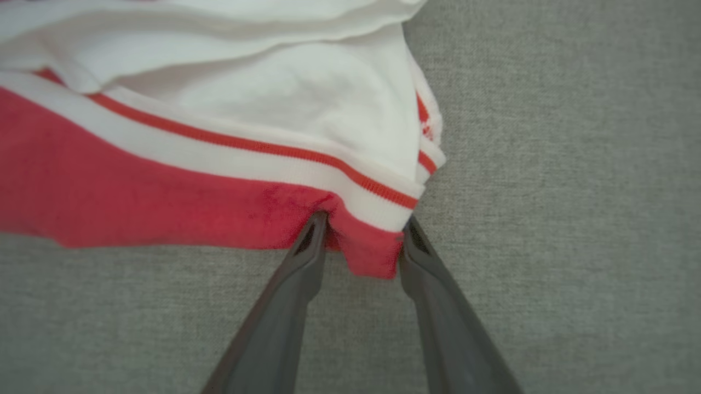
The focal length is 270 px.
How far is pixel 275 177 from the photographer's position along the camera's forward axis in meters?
0.094

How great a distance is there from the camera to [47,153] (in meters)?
0.092

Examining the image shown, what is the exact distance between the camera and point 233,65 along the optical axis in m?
0.095

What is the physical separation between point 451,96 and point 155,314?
13.4 centimetres

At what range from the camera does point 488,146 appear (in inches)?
3.99

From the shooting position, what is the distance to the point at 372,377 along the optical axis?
0.093 m

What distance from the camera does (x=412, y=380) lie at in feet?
0.307

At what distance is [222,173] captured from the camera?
0.094 meters

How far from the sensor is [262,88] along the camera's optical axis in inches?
3.70

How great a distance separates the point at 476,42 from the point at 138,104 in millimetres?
128

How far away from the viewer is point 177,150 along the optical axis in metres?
0.094

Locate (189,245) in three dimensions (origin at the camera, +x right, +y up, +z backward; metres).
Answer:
(-0.057, -0.018, -0.095)

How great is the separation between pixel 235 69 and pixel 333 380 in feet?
0.377

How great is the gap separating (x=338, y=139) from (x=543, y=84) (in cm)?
8.6

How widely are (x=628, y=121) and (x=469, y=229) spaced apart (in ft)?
0.271

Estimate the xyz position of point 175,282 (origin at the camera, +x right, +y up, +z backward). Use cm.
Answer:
(-6.1, -3.1, -9.4)

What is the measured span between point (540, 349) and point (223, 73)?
15.2 cm

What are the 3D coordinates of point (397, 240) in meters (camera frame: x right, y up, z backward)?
(0.016, -0.015, -0.089)
